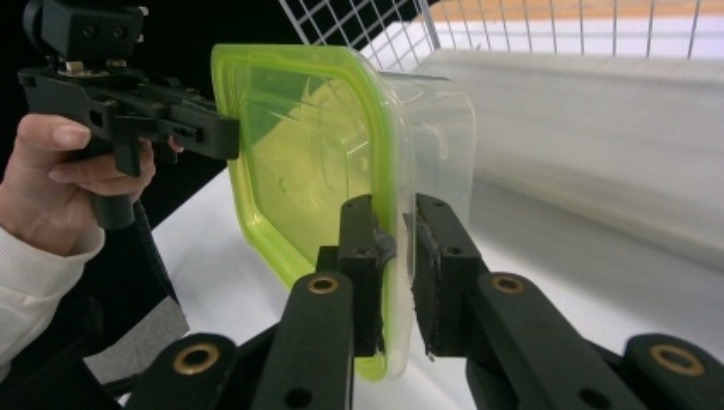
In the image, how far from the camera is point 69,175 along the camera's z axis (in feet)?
0.781

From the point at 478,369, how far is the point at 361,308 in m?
0.026

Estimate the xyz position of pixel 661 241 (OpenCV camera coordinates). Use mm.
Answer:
(172, 21, 211)

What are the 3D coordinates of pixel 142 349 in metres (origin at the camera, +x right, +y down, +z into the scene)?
(-0.856, 0.567, 1.442)

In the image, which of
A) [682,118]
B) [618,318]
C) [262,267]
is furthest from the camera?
[262,267]

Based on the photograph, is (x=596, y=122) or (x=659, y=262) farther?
(x=596, y=122)

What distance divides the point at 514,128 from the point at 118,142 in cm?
28.8

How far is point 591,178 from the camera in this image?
249 millimetres

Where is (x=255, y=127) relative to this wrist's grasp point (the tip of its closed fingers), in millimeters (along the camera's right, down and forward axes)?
(-67, -49, 92)

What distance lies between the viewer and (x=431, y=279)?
3.15 inches

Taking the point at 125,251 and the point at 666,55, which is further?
the point at 125,251

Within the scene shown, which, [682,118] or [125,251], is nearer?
[682,118]

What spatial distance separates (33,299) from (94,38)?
21.4 cm

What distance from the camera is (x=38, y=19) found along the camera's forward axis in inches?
8.41

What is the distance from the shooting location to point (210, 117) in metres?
0.205

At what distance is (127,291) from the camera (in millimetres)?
1195

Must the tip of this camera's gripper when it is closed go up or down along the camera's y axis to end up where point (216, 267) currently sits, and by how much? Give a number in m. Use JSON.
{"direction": "down", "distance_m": 0.060}

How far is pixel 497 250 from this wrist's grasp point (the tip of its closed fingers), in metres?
0.174

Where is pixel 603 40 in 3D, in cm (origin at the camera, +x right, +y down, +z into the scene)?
(21.9, -14.9, 33.3)

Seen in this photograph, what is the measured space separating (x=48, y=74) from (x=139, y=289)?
3.911 feet

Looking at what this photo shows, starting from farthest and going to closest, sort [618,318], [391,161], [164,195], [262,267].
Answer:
[164,195], [262,267], [618,318], [391,161]

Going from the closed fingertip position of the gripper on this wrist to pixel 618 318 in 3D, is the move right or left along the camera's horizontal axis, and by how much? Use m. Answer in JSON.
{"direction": "right", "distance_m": 0.132}

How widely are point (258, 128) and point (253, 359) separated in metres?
0.163

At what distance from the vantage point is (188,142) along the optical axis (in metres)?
0.211

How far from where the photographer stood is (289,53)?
5.55 inches

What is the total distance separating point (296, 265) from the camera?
0.217 metres

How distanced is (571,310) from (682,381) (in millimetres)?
188
